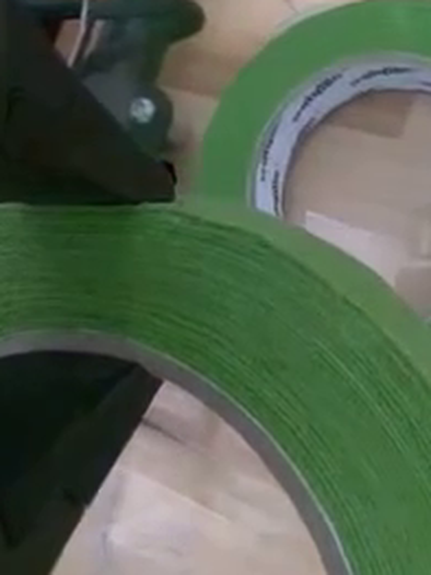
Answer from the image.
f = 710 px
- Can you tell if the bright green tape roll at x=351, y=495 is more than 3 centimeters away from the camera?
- yes
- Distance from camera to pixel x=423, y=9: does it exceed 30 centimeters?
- no
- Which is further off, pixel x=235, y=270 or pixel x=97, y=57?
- Pixel x=97, y=57, I'd say.
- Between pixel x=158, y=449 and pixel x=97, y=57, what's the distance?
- It's about 14.2 centimeters.
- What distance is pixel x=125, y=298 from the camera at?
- Estimated at 9.5 centimeters.
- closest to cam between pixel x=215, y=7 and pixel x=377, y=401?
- I'd say pixel x=377, y=401.
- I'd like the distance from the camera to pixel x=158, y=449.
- 26.4 centimeters, roughly.
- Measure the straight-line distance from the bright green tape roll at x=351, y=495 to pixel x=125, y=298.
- The distance is about 3.7 centimeters.
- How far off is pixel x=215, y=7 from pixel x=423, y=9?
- Roughly 9.2 centimeters.
